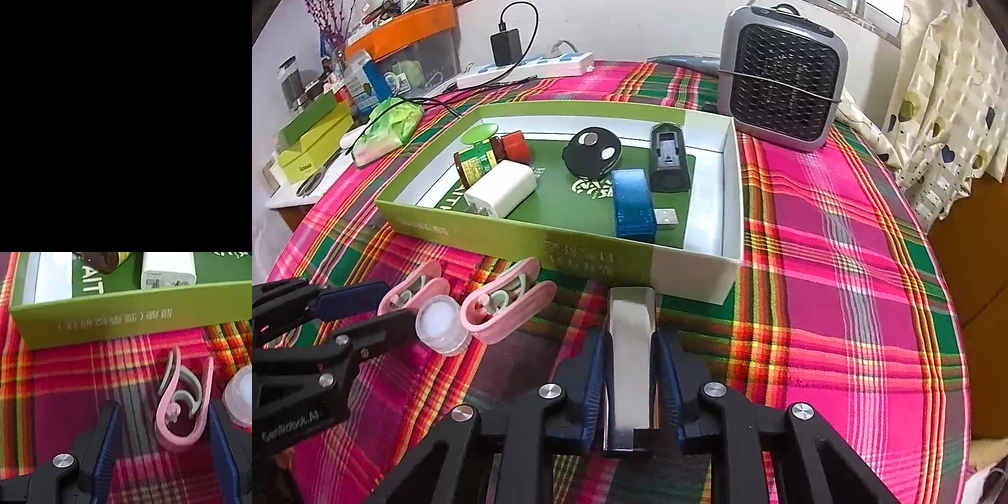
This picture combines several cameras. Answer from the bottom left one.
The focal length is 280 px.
I wonder if the point at 147,313 is further away from the camera than the point at 1,275. No
How far off is the point at 173,431 from the point at 92,299? (in centimeters) A rough figure will do. About 7 centimetres
How far off is the pink clip located at 183,404 from whoever took this picture? (in centimeters) A rough figure will do. About 13 centimetres
What's the spatial distance between the pink clip located at 183,404 and the point at 147,313? (in centimeters) A rough figure will do. About 5 centimetres
i need the depth for the point at 173,431
(in centimeters) A rough figure will do. About 13 centimetres
camera to the point at 92,299 longer than camera to the point at 58,381? No
How far off is the point at 45,327 from the point at 58,381? (in centimeters) A rough figure will do. About 3 centimetres
